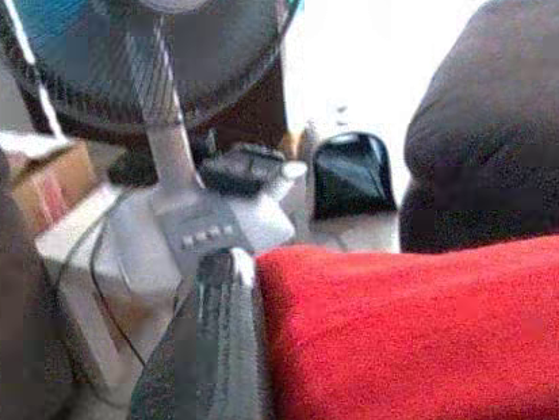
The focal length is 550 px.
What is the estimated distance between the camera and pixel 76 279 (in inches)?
30.39

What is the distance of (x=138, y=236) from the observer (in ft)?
2.37

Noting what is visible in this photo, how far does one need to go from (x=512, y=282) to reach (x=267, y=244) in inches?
23.92

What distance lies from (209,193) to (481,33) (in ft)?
1.31

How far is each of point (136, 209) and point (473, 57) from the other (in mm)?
469

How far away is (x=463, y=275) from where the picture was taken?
0.07 metres

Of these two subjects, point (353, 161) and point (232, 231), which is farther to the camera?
point (353, 161)

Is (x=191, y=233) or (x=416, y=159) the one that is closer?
(x=416, y=159)

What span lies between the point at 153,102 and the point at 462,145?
297mm

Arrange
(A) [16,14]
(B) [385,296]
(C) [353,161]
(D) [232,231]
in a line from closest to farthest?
(B) [385,296] < (A) [16,14] < (D) [232,231] < (C) [353,161]

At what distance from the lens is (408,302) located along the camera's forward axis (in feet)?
0.22

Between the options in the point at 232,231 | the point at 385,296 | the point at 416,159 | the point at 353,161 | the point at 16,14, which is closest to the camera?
the point at 385,296

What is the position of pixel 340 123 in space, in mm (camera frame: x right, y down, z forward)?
(132, -190, 1253)

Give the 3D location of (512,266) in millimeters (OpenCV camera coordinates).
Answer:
(29, 7, 71)

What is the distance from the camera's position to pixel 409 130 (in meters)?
0.59

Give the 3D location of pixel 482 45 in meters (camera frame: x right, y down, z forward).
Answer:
(0.233, -0.190, 0.669)

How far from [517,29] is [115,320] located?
692 mm

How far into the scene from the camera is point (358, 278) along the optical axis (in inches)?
2.99

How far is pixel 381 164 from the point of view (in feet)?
4.14

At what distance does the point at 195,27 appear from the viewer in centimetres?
53.0

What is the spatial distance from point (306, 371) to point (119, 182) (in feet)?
2.95

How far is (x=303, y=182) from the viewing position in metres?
0.83

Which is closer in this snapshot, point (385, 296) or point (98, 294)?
point (385, 296)
